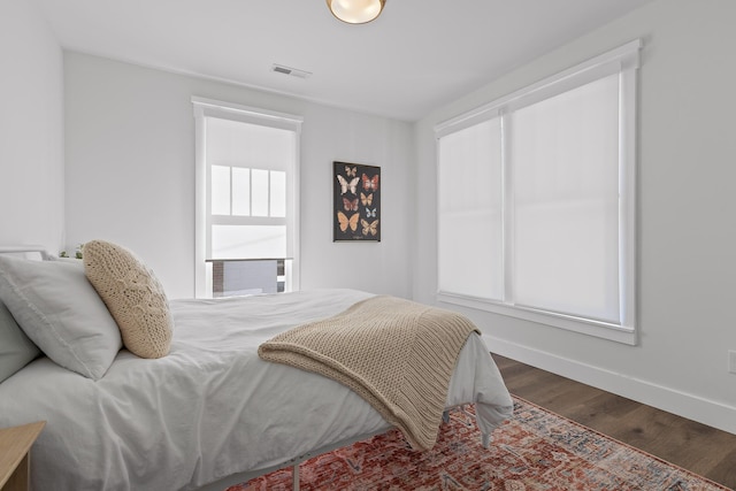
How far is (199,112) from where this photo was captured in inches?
130

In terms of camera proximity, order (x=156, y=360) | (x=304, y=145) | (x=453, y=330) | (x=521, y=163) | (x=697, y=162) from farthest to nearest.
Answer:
(x=304, y=145)
(x=521, y=163)
(x=697, y=162)
(x=453, y=330)
(x=156, y=360)

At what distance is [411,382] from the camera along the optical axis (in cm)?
149

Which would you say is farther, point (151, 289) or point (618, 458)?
point (618, 458)

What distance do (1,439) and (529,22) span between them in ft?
10.9

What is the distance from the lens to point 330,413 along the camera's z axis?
133 centimetres

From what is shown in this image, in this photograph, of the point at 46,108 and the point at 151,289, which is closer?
the point at 151,289

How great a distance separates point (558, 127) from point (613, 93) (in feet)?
1.42

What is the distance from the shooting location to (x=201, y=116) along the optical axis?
3.32 m

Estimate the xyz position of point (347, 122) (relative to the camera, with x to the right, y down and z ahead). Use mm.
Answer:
(-233, -1424, 4141)

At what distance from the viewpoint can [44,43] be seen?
93.5 inches

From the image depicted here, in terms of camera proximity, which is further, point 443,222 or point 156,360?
point 443,222

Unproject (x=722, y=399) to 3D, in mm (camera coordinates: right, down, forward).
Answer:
(2058, 894, 2076)

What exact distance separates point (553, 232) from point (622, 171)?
0.67 meters

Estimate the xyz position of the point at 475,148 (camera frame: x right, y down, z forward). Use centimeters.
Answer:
(111, -100, 369)

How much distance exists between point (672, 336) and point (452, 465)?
1720 millimetres

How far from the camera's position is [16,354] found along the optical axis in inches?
40.9

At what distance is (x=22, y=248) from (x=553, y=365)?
11.6ft

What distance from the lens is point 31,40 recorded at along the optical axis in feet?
7.00

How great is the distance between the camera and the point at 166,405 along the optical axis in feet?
3.61

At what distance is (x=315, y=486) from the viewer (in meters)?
1.56

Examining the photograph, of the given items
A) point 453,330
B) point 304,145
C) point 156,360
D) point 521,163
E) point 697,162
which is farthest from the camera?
point 304,145

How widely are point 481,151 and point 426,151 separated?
3.03ft
